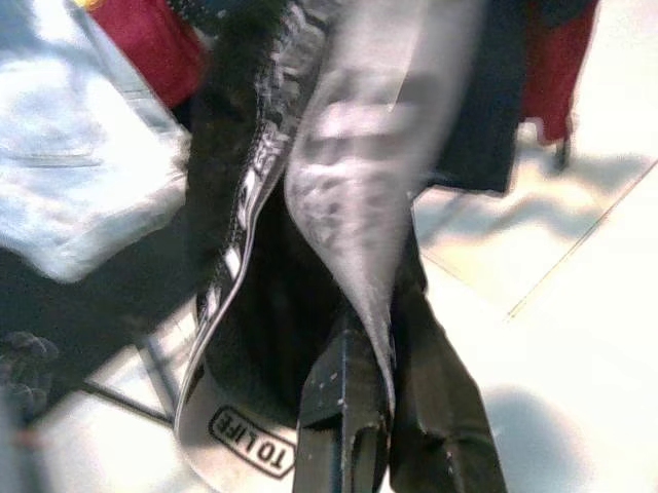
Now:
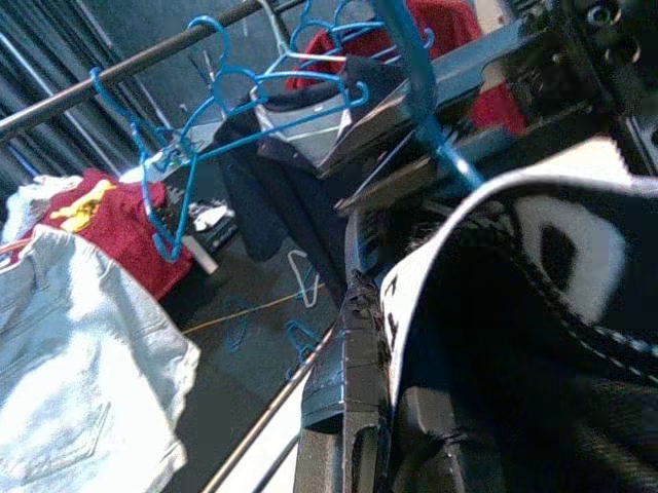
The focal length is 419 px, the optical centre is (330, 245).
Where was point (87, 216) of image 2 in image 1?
out of view
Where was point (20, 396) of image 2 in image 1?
out of view
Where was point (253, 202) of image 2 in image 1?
out of view
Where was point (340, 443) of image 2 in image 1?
on the gripper
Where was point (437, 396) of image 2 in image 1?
on the gripper
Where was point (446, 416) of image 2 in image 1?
on the gripper
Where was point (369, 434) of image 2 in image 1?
on the gripper
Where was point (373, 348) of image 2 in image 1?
on the gripper
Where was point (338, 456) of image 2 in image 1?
on the gripper
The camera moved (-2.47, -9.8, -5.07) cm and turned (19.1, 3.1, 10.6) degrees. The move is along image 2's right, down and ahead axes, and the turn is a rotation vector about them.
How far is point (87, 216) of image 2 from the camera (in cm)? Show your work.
In image 1: out of view, so can't triangulate
Estimated depth ≈ 136.6 cm
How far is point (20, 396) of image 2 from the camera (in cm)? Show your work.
In image 1: out of view, so can't triangulate
Estimated depth ≈ 39.1 cm
